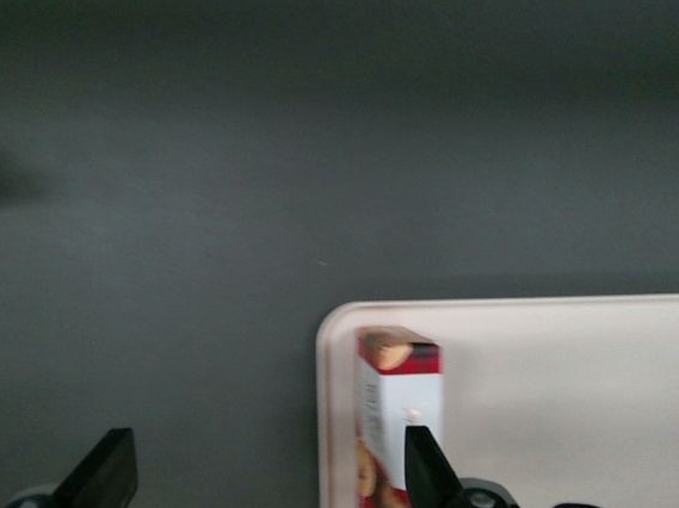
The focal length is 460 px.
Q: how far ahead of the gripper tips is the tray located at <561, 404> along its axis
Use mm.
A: 238 millimeters ahead.
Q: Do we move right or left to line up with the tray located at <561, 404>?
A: Hmm, right.
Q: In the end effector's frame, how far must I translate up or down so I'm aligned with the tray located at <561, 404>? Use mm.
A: Shift 101 millimeters down.
